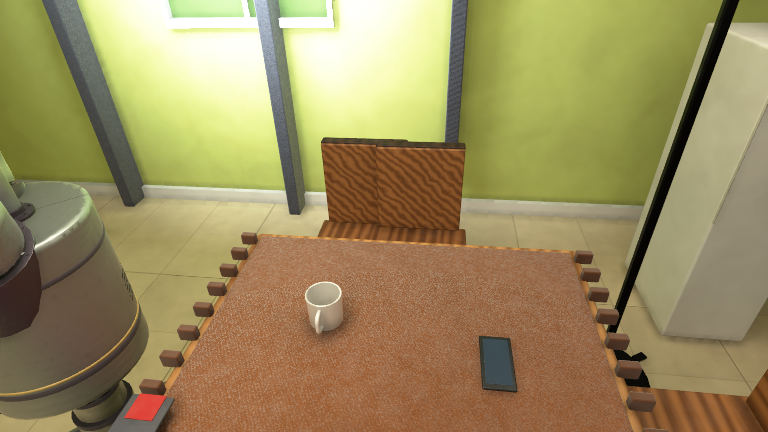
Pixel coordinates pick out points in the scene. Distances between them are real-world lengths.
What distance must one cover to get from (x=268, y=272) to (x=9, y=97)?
2989mm

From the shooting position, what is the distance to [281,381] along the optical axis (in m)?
1.062

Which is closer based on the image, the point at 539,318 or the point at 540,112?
the point at 539,318

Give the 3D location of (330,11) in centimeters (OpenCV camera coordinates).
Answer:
(-29.7, -113.6, 247.5)

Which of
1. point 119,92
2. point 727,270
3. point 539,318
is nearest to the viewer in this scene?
point 539,318

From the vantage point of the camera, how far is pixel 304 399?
1020 millimetres

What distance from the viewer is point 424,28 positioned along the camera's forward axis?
99.12 inches

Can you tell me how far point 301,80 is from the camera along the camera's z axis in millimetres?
2772

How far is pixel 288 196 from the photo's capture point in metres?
3.028

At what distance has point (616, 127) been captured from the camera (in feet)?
8.804

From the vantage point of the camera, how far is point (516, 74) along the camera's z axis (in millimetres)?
2590

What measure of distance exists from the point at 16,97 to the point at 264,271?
9.610 ft

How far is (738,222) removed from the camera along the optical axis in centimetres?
175.4

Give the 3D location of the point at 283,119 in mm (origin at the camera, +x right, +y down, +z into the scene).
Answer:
(-614, -590, 2724)

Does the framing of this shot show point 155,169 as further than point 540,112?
Yes

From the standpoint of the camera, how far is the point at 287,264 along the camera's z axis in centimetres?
143.2

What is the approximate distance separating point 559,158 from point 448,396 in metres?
2.203

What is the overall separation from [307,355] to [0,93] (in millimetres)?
3379

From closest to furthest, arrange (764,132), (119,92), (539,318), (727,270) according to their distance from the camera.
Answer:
1. (539,318)
2. (764,132)
3. (727,270)
4. (119,92)

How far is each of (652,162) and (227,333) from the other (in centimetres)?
269.8

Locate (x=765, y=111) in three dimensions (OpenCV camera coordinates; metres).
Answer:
(1.297, -0.355, 1.515)

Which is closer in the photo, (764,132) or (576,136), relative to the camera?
(764,132)

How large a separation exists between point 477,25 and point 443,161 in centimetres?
102.1
